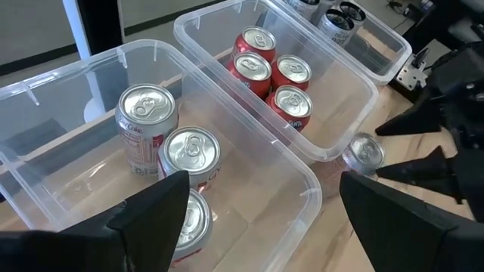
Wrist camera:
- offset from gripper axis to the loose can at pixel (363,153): right 0.143 metres and down 0.071 metres
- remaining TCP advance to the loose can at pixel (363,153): 0.193 metres
